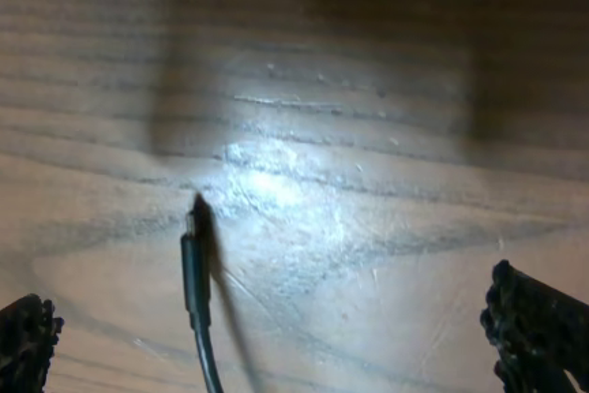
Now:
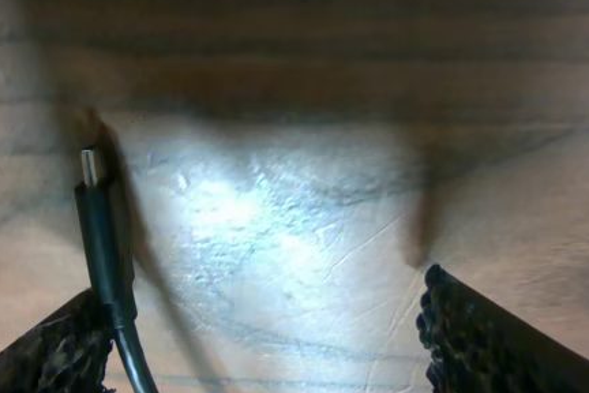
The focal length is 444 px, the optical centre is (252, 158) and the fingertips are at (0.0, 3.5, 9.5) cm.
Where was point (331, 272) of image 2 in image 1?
[380, 303]
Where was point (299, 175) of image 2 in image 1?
[365, 229]
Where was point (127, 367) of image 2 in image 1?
[201, 359]
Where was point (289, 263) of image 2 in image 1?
[350, 291]
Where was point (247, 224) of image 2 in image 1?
[324, 257]
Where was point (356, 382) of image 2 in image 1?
out of view
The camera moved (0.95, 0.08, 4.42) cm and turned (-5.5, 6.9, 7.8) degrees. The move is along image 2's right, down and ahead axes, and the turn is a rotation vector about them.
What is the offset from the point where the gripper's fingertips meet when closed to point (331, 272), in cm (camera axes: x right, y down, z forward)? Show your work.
Match in image 1: (380, 303)
Lens distortion: small
With the camera's turn undone = (380, 303) rotated by (5.5, -6.9, -7.8) degrees = (336, 240)
Shift in y = 240 - 272 = -32 px
Pixels from centre = 240 - 158 = 82 px
Depth = (focal length × move down - pixels from centre × move ahead) / shift = (444 × 0.08 - 82 × 4.42) / (-32) = (35.52 - 362.44) / (-32) = -326.92 / (-32) = 10.2 cm
Right of the camera = (x - centre x) × depth / focal length = (331 - 252) × 10.2 / 444 = 1.8 cm
Down from the camera = (y - centre y) × depth / focal length = (272 - 158) × 10.2 / 444 = 2.6 cm
From the fingertips = (right, down, depth) - fingertips = (1.8, 2.6, 10.2) - (0.0, 3.5, 9.5) = (1.8, -0.9, 0.7) cm
Is that point where the fingertips would close? maybe
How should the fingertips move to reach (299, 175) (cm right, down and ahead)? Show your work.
Match in image 1: (365, 229)
Lens distortion: small, but the shift is too small to rely on once the turn is undone
Depth ≈ 8.9 cm
Right of the camera = (x - centre x) × depth / focal length = (299 - 252) × 8.9 / 444 = 0.9 cm
Down from the camera = (y - centre y) × depth / focal length = (175 - 158) × 8.9 / 444 = 0.3 cm
From the fingertips = (right, down, depth) - fingertips = (0.9, 0.3, 8.9) - (0.0, 3.5, 9.5) = (0.9, -3.2, -0.6) cm
Is that point where the fingertips would close? no
